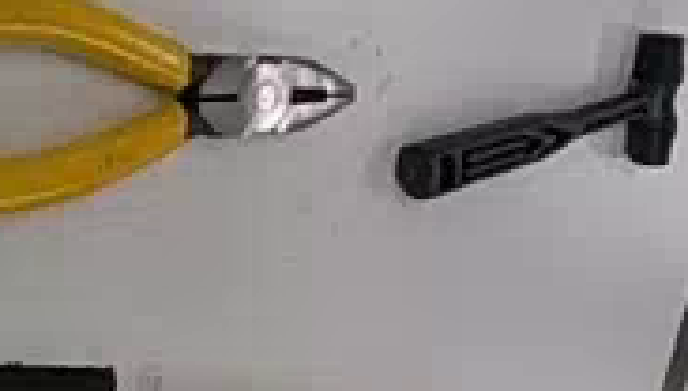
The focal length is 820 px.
> Work out how far the pliers located at (73, 178) is from the camera's viewpoint. Answer in a sentence.
It's about 19.5 cm away.
> distance from camera to the point at (659, 328)? Tell me briefly.
53.2 cm.
> Is the point at (1, 28) less than 7 cm out from the lens? Reply YES or NO.
NO
> Which one is closer up, the point at (404, 246) or the point at (280, 283)? Tell me briefly.
Going with the point at (280, 283).
> Could you estimate how far the point at (449, 201) is from the camera? Tell me briefly.
Approximately 32.6 cm.
> The point at (569, 193) vs the point at (182, 24), which is nearer the lens? Answer in a sentence.
The closer one is the point at (182, 24).
> How distant is the pliers located at (73, 178) from the point at (404, 246)? Tell me briefly.
14.7 cm
> Give me the direct distance from the point at (182, 24) to the point at (569, 193). Answer in a sentence.
My estimate is 23.9 cm.
